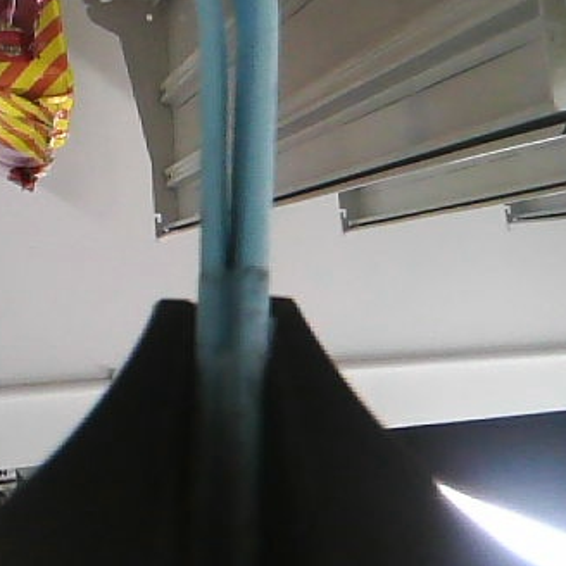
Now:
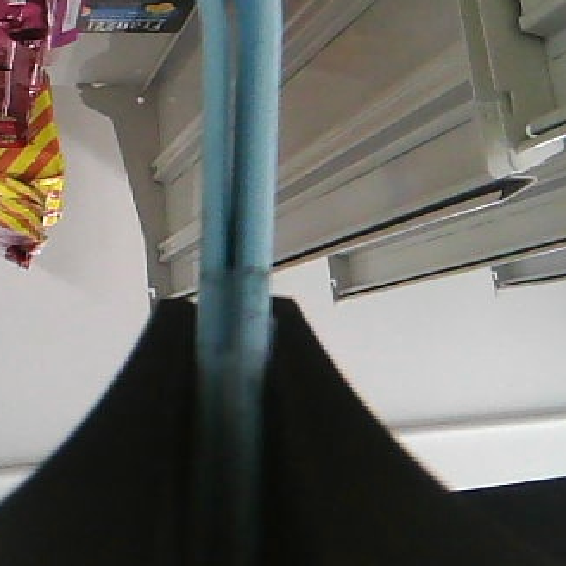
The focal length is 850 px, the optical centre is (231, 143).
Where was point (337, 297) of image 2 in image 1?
[346, 227]
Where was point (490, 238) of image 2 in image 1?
[510, 174]
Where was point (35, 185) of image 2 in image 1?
[42, 103]
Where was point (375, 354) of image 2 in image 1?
[381, 285]
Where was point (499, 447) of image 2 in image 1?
[500, 380]
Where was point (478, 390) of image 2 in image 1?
[483, 324]
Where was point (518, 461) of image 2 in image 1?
[519, 394]
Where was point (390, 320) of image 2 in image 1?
[398, 252]
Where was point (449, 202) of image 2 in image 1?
[496, 135]
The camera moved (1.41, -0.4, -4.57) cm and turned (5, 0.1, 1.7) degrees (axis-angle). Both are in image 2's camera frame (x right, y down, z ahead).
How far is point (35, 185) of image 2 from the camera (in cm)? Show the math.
In image 1: (42, 103)
Lens distortion: small
Without the rotation = (42, 103) rotated by (-5, -0.1, -1.7) degrees = (40, 183)
Shift in x = 40 - 35 = 5 px, too small to triangulate
Estimated depth ≈ 62.2 cm
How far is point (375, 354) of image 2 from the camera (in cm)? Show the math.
In image 1: (381, 285)
Lens distortion: small
Without the rotation = (381, 285) rotated by (-5, -0.1, -1.7) degrees = (388, 358)
Shift in x = 388 - 375 = 13 px
Pixels from centre = 388 - 231 = 157 px
Depth = (focal length × move right - pixels from centre × move ahead) / shift = (850 × 1.41 - 157 × (-4.57)) / 13 = (1198.5 - (-717.49)) / 13 = 1915.99 / 13 = 147.4 cm
